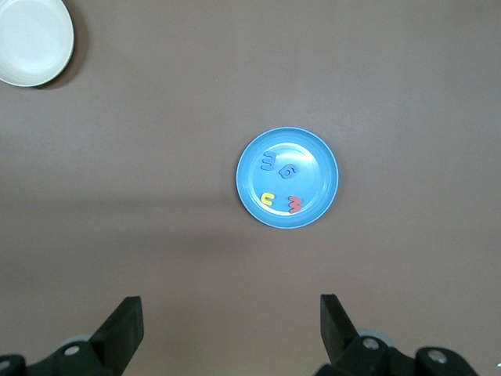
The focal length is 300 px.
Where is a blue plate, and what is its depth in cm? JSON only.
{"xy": [287, 175], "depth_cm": 60.3}
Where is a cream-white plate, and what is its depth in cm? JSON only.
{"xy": [37, 35], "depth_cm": 59.4}
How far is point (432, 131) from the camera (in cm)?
58.8
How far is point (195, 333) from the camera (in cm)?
65.6
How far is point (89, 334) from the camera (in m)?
0.666
